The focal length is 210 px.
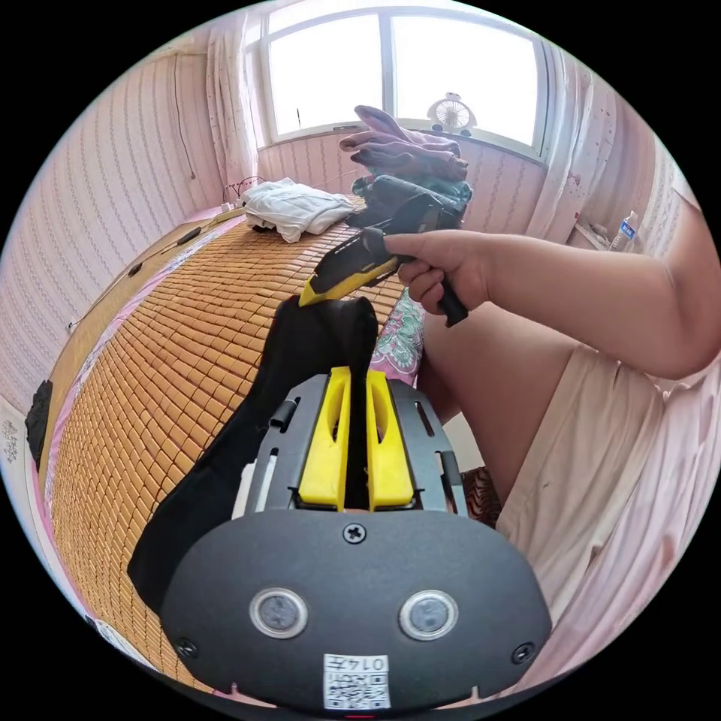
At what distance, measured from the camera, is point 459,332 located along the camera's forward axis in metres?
0.26

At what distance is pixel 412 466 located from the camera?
6.8 cm

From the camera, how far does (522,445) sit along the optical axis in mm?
162

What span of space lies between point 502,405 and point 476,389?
43 mm

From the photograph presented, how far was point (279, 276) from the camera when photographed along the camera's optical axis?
0.45 m

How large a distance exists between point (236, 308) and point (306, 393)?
0.40 meters

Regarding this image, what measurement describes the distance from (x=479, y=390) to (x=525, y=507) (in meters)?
0.14

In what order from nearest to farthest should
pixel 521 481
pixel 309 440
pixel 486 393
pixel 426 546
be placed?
pixel 426 546 → pixel 309 440 → pixel 521 481 → pixel 486 393

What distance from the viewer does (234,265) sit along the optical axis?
0.51 m

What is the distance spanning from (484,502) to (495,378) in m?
0.17

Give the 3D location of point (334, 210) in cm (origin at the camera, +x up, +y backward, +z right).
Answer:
(51.4, -57.7, -9.5)

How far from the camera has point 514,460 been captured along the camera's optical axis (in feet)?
0.56

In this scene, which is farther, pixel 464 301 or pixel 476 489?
pixel 476 489

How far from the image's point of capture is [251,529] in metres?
0.04

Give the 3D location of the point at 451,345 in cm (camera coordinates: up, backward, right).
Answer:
(3.0, -27.3, 12.1)

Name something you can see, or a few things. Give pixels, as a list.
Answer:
- bamboo mat (150, 360)
- black long pants (248, 443)

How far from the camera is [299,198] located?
546mm

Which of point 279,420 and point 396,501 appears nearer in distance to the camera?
point 396,501
